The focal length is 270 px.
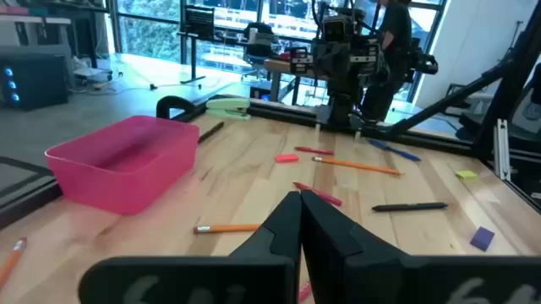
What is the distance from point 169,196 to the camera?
392mm

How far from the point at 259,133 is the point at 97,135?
346 millimetres

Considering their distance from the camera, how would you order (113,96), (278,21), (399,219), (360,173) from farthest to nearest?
(278,21) > (113,96) > (360,173) > (399,219)

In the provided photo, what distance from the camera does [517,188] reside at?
0.55 meters

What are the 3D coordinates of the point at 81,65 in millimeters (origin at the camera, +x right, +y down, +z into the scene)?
(-2535, -1180, 3581)

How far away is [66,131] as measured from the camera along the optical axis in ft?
7.69

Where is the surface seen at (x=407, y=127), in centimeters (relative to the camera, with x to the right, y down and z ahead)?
(34.7, -6.9, 70.9)

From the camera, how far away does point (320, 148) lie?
626 millimetres

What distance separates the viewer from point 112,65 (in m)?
4.28

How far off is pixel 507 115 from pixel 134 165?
0.81 meters

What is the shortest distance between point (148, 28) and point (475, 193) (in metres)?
5.15

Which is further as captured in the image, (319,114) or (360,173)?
(319,114)

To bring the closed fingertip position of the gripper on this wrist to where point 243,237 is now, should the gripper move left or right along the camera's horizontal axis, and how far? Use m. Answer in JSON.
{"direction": "left", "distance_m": 0.047}

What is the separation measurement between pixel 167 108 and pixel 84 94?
132.18 inches

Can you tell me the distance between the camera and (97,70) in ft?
12.13

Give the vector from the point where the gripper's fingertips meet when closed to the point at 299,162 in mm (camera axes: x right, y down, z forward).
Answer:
(42, -3, 434)

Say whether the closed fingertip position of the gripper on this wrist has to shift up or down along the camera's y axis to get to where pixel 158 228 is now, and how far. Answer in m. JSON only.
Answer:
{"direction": "down", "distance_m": 0.070}

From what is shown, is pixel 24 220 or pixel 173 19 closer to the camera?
pixel 24 220

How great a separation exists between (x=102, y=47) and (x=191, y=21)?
1.53 meters

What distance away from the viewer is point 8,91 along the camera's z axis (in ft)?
8.39

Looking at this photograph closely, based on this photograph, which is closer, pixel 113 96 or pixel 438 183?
pixel 438 183

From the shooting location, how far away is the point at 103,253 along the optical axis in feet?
0.94

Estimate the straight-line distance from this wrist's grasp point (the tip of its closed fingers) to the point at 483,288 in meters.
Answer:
0.08

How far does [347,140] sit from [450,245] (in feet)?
1.20

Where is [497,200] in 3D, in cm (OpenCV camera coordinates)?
(41.7, 8.6, 50.4)

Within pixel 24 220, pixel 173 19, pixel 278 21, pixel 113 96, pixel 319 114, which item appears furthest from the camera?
pixel 173 19

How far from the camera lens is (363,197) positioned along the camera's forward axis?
456 mm
